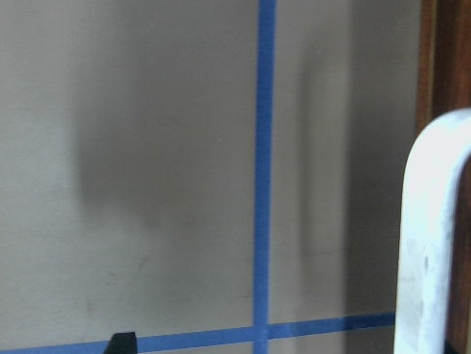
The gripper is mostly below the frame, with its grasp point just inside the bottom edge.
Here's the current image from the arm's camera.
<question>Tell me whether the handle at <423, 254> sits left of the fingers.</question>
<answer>No.</answer>
